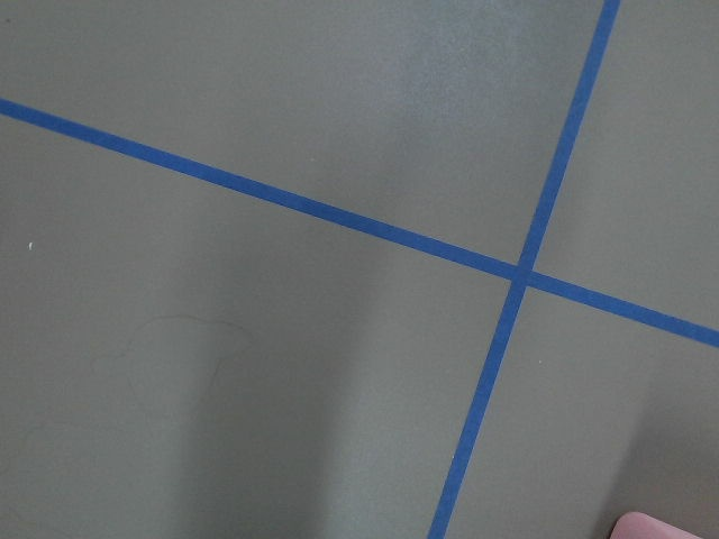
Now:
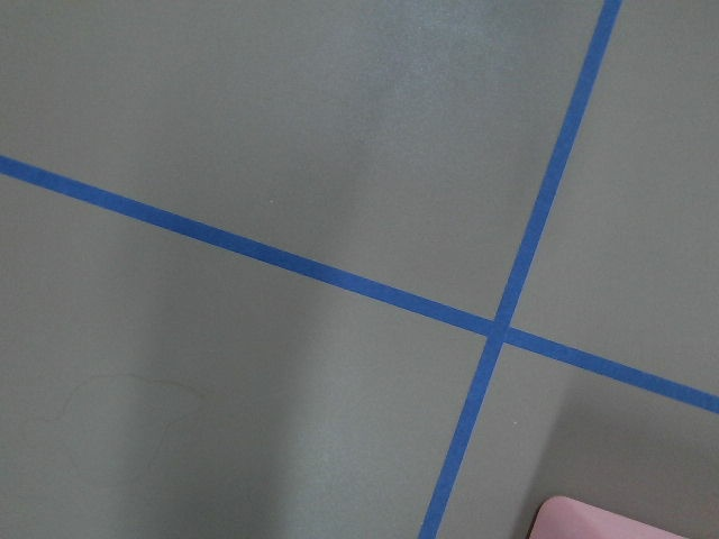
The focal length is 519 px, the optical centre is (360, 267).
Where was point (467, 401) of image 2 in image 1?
[494, 341]
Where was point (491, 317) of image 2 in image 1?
[515, 262]
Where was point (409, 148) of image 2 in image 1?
[436, 109]
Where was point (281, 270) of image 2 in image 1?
[321, 220]
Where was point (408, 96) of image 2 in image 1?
[435, 63]
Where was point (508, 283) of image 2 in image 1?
[530, 231]
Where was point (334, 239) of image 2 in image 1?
[369, 192]
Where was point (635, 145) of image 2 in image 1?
[646, 102]
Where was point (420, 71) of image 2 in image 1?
[446, 41]
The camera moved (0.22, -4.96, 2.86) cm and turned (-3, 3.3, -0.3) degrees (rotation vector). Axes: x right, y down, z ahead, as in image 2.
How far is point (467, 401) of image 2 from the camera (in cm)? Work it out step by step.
In image 1: (494, 341)
Lens distortion: small
With the camera's turn undone = (494, 341) rotated by (3, -3.3, 0.3) degrees = (462, 313)
Disparity in y = 313 - 401 = -88 px
Pixels from centre = 313 - 267 = 46 px
Depth = (focal length × move down - pixels from centre × move ahead) / disparity = (519 × (-4.96) - 46 × 2.86) / (-88) = (-2574.24 - 131.56) / (-88) = -2705.8 / (-88) = 30.7 cm
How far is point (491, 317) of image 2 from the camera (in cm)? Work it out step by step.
In image 1: (515, 262)
Lens distortion: small
With the camera's turn undone = (515, 262) rotated by (3, -3.3, 0.3) degrees = (483, 236)
Disparity in y = 236 - 317 = -81 px
Pixels from centre = 236 - 267 = -31 px
Depth = (focal length × move down - pixels from centre × move ahead) / disparity = (519 × (-4.96) - (-31) × 2.86) / (-81) = (-2574.24 - (-88.66)) / (-81) = -2485.58 / (-81) = 30.7 cm
